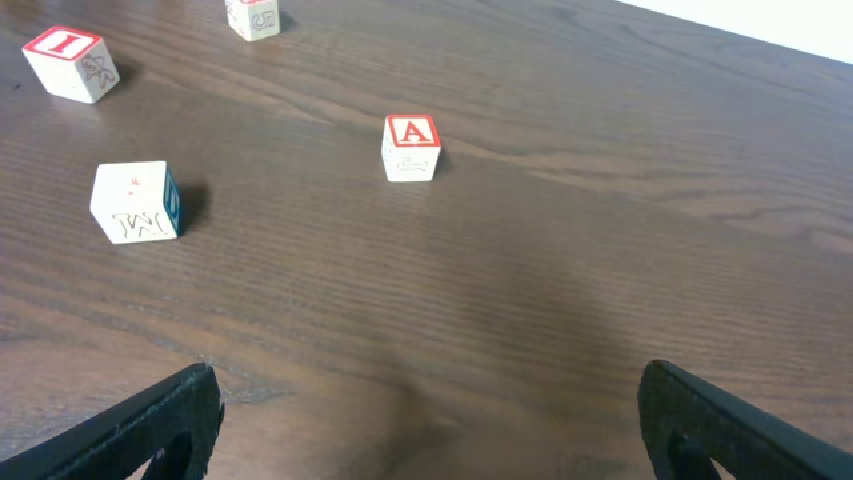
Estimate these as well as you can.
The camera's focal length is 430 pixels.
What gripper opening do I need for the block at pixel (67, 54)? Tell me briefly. Around 4.3 cm across.
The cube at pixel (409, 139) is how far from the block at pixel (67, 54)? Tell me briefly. My estimate is 20.6 cm.
